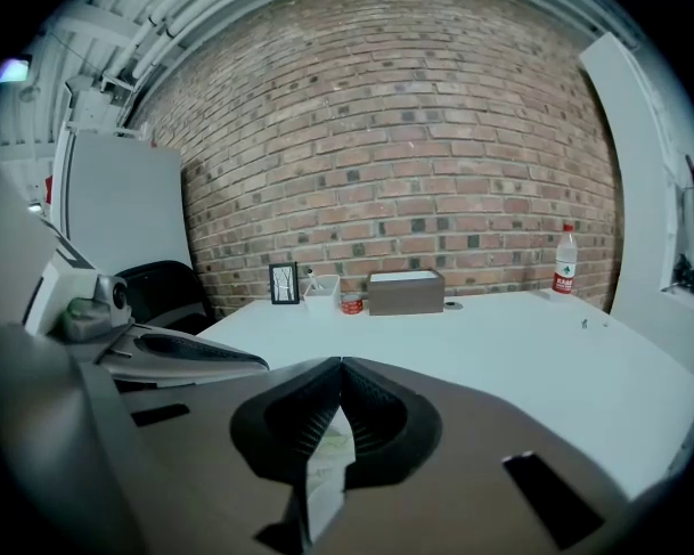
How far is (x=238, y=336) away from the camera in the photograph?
40.5 cm

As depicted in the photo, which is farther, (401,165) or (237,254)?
(237,254)

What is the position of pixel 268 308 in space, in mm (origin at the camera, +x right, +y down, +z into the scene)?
(-281, 110, 580)

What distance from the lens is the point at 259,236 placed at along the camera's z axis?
597mm

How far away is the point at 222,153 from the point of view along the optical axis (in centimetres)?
53.1

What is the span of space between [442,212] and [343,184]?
1.023ft

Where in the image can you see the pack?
[323, 463]

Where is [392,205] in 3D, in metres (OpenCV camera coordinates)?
(0.136, -0.214, 0.482)

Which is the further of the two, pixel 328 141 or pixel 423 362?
pixel 328 141

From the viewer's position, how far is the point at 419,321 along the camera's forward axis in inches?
15.41

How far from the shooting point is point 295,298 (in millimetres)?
589

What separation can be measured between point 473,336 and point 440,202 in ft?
1.24

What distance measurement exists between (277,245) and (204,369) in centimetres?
57.2

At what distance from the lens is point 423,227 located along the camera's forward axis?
48.0 cm

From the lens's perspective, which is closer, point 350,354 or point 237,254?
point 350,354

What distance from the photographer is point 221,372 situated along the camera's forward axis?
0.259 ft

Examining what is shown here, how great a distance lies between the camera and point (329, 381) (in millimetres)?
93

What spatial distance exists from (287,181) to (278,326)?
1.525ft
